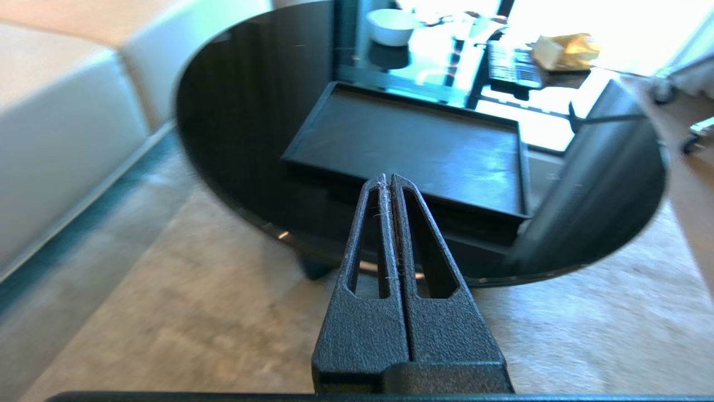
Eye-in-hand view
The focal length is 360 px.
Judging by eye, the surface at (157, 298) is 852 mm from the camera.
In this image, the depth of the surface at (509, 61) is roughly 836 mm.
The surface at (293, 108) sits 636 mm from the camera.
The surface at (245, 367) is at a depth of 765 mm.
Measured from the camera, the surface at (637, 310) is 919 mm away.
Along the camera's viewing axis, the surface at (33, 108) is 641 mm out.
